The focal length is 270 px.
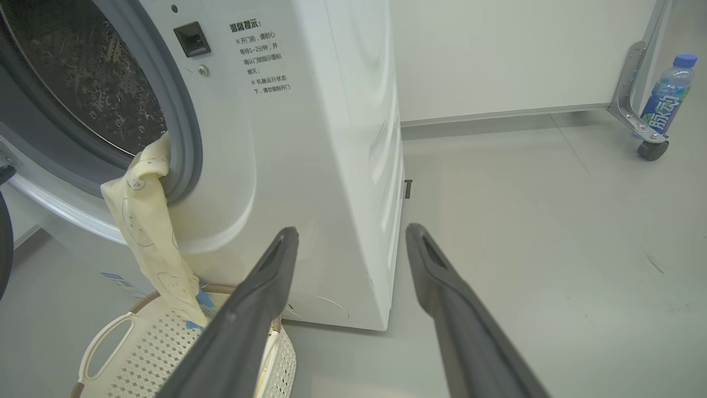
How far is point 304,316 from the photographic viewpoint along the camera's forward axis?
459 millimetres

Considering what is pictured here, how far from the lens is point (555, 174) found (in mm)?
635

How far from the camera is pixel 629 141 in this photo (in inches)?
25.80

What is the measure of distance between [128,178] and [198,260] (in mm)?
153

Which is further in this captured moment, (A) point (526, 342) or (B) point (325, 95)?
(A) point (526, 342)

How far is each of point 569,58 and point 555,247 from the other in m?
0.45

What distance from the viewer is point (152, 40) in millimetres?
206

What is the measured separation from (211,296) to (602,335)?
2.008ft

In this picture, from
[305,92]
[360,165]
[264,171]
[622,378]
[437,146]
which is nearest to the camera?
[305,92]

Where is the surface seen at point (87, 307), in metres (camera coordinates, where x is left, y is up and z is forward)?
(0.637, -0.267, 0.628)

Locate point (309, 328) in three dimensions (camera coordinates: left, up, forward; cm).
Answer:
(7.5, -23.9, 49.0)

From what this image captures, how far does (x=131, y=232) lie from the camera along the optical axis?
33.2 centimetres

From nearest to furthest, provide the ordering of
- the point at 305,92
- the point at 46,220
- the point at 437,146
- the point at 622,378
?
the point at 305,92, the point at 622,378, the point at 46,220, the point at 437,146

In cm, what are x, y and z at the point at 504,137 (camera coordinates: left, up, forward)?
(-44.9, 17.4, 77.8)

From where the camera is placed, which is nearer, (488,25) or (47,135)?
(47,135)

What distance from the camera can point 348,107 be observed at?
0.788ft

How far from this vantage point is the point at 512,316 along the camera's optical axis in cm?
43.2

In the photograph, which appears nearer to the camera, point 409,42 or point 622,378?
point 622,378

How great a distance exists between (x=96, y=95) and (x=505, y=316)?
28.85 inches

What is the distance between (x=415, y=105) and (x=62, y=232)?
79.2cm

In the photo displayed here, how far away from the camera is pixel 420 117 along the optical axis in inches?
29.95

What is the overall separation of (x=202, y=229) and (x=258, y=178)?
6.86 inches

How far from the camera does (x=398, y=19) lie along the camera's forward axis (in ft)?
1.97
